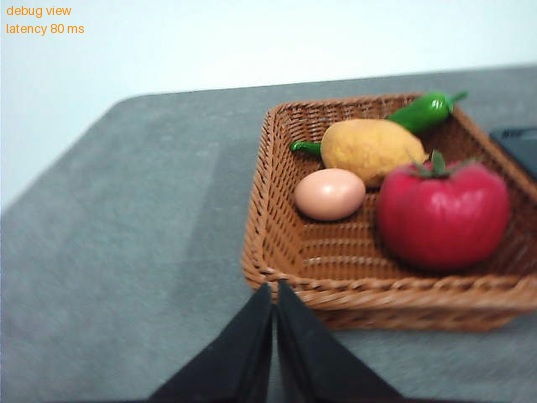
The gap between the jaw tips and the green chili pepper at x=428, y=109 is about 30.8 cm.
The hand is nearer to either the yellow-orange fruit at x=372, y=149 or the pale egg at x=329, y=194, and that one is the pale egg.
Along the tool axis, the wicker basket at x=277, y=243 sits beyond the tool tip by 12.9 cm.
